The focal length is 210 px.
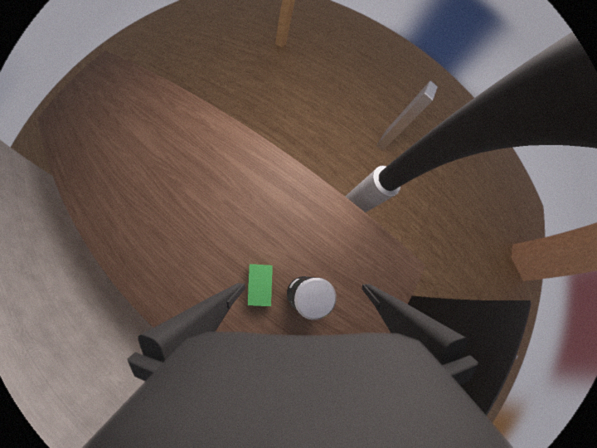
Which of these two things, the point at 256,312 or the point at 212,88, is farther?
the point at 212,88

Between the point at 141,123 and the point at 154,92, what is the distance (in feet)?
0.453

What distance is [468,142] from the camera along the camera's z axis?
17.4cm

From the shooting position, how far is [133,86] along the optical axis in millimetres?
470

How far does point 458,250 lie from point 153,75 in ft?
7.691

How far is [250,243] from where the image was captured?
442mm

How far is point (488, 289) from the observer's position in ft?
4.883

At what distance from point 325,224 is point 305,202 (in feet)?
0.229

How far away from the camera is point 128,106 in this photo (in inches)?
17.80

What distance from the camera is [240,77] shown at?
4.781ft

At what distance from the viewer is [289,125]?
1.414 m

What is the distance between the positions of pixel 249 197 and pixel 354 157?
1203 millimetres

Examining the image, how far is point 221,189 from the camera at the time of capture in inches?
17.93

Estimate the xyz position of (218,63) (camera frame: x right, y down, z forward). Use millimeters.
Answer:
(-760, -1523, 1465)

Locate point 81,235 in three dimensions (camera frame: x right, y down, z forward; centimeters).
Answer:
(-59.9, 3.1, 35.0)

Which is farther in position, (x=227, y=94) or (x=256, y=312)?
(x=227, y=94)

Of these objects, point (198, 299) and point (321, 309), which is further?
point (198, 299)
